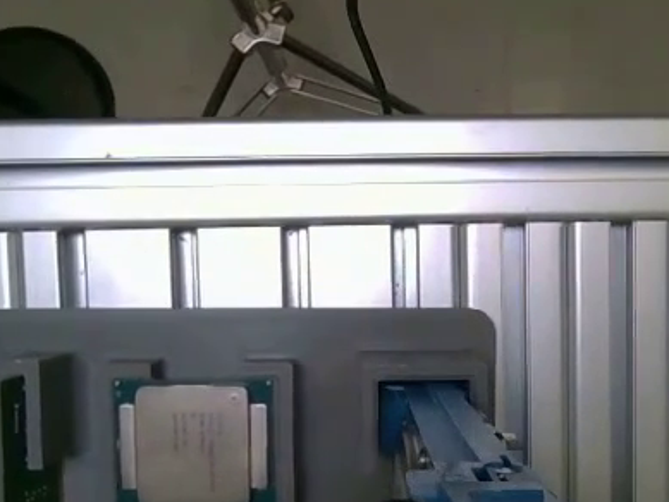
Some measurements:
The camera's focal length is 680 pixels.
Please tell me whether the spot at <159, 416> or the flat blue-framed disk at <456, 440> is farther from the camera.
spot at <159, 416>
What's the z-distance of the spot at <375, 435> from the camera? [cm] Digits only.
22.2
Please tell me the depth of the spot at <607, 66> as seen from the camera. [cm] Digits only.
106.9
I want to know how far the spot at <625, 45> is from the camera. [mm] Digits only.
1071
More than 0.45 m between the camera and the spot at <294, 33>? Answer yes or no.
Yes.
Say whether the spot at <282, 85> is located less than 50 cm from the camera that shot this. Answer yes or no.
No.
